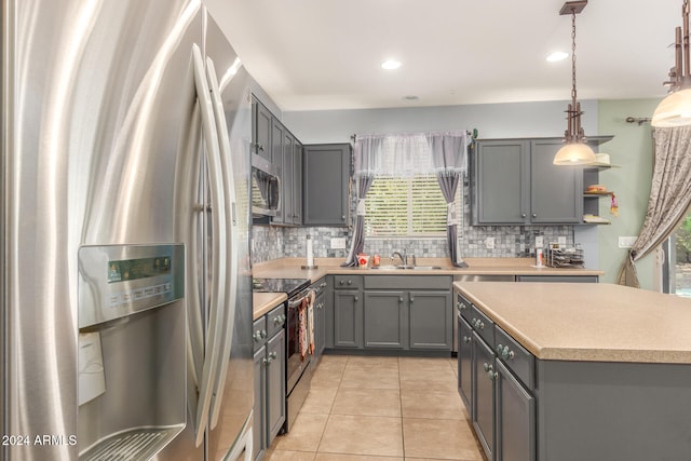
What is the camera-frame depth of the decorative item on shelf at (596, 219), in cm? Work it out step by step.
Edge pixels: (582, 218), (610, 220)
True size parallel to the image plane ≈ 29.9 cm
Size in pixels = √((610 - 582)² + (220 - 218)²) = 28 px
Focal length ≈ 400 px
Depth = focal length × true size / size in pixels = 400 × 29.9 / 28 = 427.1 cm
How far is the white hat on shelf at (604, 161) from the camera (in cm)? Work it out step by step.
Edge pixels: (585, 164), (619, 166)
True size parallel to the image plane ≈ 36.2 cm
Size in pixels = √((619 - 585)² + (166 - 164)²) = 34 px
Depth = focal length × true size / size in pixels = 400 × 36.2 / 34 = 425.9 cm
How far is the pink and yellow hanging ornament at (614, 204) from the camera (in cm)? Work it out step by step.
Edge pixels: (614, 192), (614, 216)
True size parallel to the image plane ≈ 26.9 cm
Size in pixels = 216 - 192 = 24 px
Depth = focal length × true size / size in pixels = 400 × 26.9 / 24 = 448.3 cm
